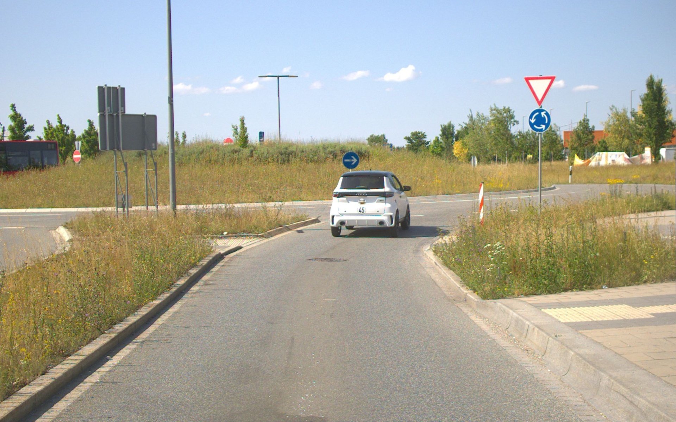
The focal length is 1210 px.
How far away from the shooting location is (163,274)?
616 inches

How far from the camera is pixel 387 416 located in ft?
26.1

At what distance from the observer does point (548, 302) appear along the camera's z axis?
13445 millimetres

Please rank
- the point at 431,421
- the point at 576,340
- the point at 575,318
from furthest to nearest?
1. the point at 575,318
2. the point at 576,340
3. the point at 431,421

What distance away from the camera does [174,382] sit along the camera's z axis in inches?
371

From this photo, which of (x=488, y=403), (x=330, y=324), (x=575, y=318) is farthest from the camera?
(x=330, y=324)

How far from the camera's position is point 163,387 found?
9.13 m

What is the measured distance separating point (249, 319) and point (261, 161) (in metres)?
31.4

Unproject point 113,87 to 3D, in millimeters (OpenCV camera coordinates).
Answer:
(-5306, -2849, 28850)

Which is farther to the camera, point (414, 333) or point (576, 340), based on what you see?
point (414, 333)

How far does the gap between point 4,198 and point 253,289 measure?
2780cm

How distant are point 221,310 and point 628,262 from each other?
5.06 meters

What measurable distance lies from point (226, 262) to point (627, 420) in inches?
542

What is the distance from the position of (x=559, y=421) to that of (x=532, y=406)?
58 cm

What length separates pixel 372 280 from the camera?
1802cm

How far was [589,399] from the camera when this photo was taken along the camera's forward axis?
863 centimetres

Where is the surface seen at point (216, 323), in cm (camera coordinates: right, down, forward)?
(-131, 127, 1327)

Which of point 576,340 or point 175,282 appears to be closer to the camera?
point 576,340

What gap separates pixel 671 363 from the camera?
884cm

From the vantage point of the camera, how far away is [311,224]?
97.7 feet

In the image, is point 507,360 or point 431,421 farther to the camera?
point 507,360

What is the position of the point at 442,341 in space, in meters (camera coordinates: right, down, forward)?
(1.03, 1.30, 11.65)

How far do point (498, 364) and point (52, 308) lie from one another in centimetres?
452
